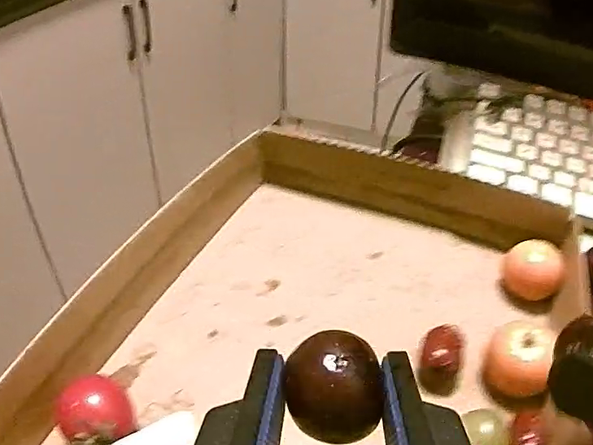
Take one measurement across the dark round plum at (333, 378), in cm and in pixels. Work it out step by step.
True span ≈ 2.7 cm
Endpoints: (333, 329), (333, 444)
Apparent span = 444 - 329 = 115 px
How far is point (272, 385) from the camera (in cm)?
10.2
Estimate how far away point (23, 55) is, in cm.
69.9
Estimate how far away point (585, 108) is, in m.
0.373
